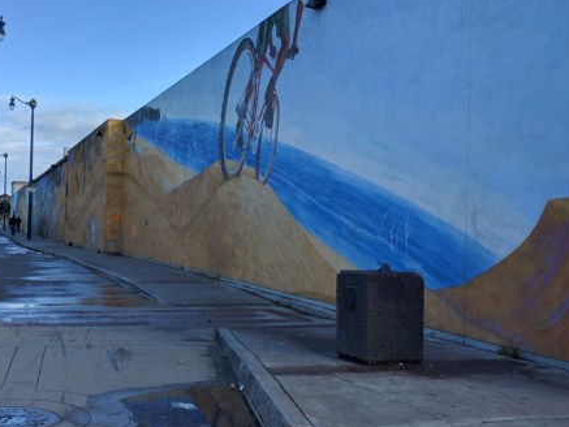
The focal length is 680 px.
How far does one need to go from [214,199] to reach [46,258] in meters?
11.4

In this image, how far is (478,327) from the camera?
8453 millimetres

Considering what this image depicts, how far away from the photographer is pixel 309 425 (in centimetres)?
489

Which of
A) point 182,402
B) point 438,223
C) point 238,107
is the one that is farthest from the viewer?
point 238,107

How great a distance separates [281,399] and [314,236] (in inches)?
271

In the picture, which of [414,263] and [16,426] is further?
[414,263]

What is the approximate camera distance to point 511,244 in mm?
7996

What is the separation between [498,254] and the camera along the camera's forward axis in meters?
8.18

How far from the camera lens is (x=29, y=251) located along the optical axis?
100 feet

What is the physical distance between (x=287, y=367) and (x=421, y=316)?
155 cm

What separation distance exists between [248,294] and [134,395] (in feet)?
26.5

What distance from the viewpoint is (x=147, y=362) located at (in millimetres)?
7724

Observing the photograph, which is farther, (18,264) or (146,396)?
(18,264)

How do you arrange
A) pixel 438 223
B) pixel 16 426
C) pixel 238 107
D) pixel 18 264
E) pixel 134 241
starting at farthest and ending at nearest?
pixel 134 241 → pixel 18 264 → pixel 238 107 → pixel 438 223 → pixel 16 426

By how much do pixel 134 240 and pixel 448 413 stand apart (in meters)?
21.5

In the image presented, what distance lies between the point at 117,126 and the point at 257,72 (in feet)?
51.1

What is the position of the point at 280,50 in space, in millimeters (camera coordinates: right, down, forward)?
(-87, -3379, 14059)

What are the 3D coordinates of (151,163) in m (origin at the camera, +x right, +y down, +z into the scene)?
(-4.75, -1.79, 23.98)

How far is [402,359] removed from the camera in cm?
726

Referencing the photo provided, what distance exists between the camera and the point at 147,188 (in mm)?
24457

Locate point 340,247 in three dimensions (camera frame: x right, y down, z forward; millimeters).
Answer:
(935, 581, 11510)

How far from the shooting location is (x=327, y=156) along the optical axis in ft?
39.6

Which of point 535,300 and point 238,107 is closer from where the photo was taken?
point 535,300
